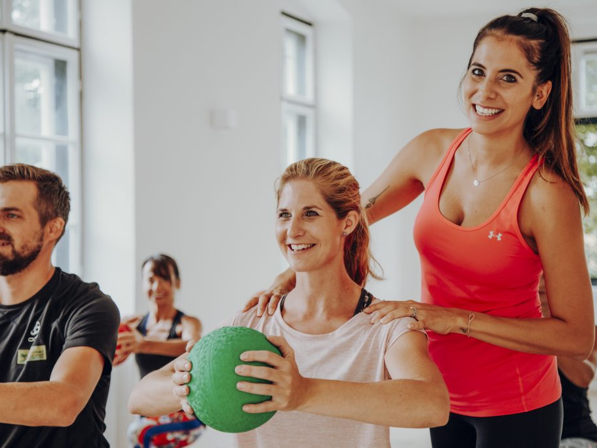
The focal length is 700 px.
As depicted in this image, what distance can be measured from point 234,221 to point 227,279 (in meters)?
0.42

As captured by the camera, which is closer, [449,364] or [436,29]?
[449,364]

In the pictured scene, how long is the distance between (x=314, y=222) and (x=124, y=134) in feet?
8.70

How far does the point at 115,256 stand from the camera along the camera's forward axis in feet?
13.3

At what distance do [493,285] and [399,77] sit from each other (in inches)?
240

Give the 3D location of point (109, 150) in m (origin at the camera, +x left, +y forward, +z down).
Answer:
(1.10, 4.09, -0.43)

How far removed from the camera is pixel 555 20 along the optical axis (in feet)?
5.47

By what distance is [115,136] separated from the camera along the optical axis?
13.3ft

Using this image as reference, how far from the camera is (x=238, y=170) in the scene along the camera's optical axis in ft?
16.3

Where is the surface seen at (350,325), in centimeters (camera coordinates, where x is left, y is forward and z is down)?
(-12, 161, 23)

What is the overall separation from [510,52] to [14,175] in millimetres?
1433

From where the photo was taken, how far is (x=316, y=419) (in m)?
1.57

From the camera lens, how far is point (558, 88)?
1.68m

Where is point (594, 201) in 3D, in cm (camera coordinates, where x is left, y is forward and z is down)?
(-307, 725, -23)

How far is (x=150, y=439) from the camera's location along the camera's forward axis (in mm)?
3328

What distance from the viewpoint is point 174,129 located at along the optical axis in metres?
4.34

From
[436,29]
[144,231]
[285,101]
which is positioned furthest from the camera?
[436,29]

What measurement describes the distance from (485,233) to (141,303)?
2.72 m

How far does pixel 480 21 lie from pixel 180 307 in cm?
487

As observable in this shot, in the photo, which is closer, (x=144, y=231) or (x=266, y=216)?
(x=144, y=231)

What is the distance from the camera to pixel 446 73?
7.74 metres

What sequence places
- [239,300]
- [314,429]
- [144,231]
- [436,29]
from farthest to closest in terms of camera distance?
[436,29] > [239,300] > [144,231] > [314,429]
